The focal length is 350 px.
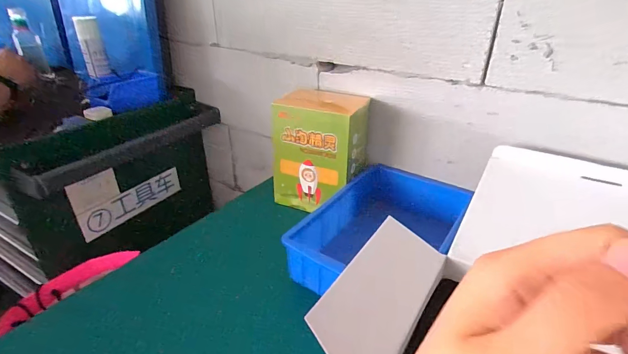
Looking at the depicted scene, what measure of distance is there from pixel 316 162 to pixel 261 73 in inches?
20.11

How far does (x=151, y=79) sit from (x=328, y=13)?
50.3 cm

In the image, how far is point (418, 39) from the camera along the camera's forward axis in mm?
568

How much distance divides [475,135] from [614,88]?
0.176m

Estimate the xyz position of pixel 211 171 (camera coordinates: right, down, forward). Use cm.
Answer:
(-31.7, -1.7, 108.1)

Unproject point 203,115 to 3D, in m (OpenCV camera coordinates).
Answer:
(-0.295, -0.164, 0.937)

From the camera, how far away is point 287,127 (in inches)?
24.54

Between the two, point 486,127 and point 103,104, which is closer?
point 486,127

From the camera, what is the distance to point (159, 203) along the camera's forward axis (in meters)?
0.937

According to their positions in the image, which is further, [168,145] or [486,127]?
[168,145]

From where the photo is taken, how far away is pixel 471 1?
50.1cm

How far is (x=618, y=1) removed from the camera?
1.348 feet

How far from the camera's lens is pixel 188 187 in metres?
1.028

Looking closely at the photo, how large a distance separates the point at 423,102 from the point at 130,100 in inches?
26.67

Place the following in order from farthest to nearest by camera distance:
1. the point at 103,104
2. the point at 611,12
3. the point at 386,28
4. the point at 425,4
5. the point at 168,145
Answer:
the point at 168,145 → the point at 103,104 → the point at 386,28 → the point at 425,4 → the point at 611,12

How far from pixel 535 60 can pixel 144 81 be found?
83.0 cm

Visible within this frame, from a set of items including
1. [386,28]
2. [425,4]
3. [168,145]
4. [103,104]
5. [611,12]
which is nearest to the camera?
[611,12]

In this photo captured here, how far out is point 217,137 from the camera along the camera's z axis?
0.973m

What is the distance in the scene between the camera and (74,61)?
1.032 m

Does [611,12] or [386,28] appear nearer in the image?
[611,12]

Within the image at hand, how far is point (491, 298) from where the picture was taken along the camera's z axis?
0.126m

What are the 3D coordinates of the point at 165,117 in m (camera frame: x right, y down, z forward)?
(-0.398, -0.158, 0.936)

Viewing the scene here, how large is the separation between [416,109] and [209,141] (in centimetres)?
62.5
